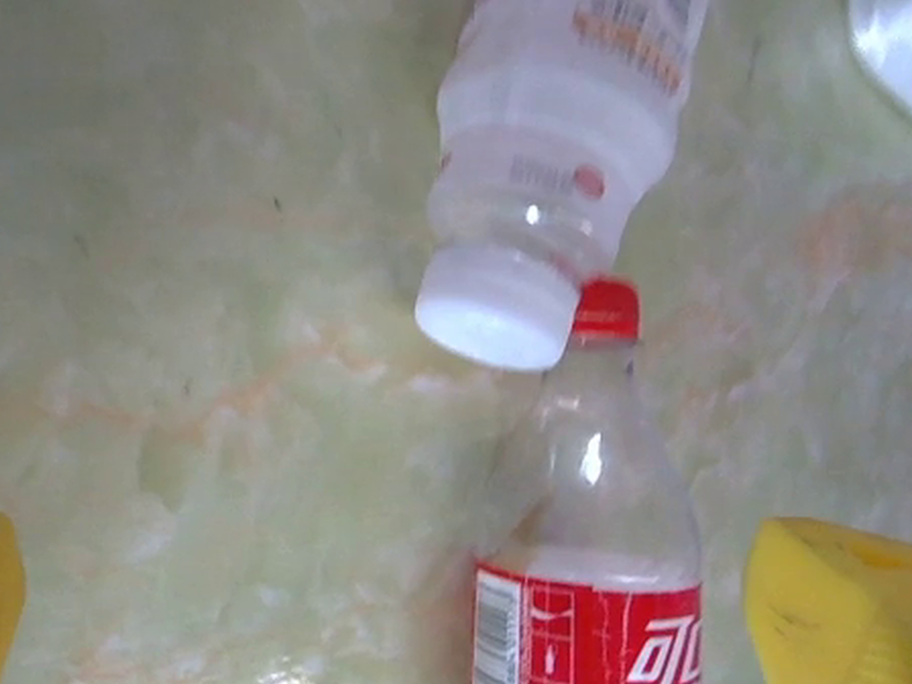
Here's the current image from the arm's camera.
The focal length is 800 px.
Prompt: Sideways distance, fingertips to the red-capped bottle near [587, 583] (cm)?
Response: Maybe 5.2 centimeters to the right.

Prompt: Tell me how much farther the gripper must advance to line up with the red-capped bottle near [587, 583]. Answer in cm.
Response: Approximately 6.7 centimeters.

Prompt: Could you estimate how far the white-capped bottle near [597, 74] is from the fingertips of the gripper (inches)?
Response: The fingertips are 5.5 inches from the white-capped bottle near [597, 74].

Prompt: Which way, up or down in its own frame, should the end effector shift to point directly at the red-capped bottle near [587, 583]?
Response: To aim directly at the red-capped bottle near [587, 583], the end effector must shift, in its own frame, down.

